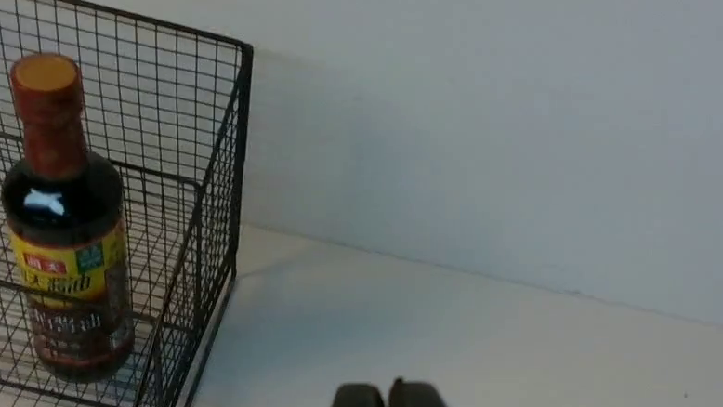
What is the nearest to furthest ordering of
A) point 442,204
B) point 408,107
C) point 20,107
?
point 20,107 < point 408,107 < point 442,204

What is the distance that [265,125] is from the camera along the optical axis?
0.684 metres

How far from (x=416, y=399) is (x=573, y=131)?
0.543 m

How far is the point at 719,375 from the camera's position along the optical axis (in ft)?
2.334

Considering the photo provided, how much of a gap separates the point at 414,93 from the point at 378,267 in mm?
191

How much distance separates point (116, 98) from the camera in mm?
662

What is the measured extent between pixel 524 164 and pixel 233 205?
0.230m

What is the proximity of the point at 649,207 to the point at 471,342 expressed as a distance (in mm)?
181

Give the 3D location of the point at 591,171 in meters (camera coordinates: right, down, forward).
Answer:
(0.176, -0.025, 0.649)

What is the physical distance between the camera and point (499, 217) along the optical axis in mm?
705

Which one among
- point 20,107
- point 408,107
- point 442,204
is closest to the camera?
point 20,107

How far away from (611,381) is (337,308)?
23.5 cm

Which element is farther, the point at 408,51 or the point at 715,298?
the point at 715,298

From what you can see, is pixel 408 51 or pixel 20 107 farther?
pixel 408 51

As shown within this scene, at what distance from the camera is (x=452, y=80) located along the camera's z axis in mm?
612

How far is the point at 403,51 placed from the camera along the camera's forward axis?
23.72 inches

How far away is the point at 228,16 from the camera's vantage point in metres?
0.608

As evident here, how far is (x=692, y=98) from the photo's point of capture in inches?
22.99

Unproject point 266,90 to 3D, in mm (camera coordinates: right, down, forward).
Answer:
(-74, -88, 656)

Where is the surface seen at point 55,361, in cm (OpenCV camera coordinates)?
(-20.5, 10.6, 56.4)

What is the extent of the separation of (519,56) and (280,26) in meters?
0.170

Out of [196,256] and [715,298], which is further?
[715,298]

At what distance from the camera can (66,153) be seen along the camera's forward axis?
44.1 centimetres
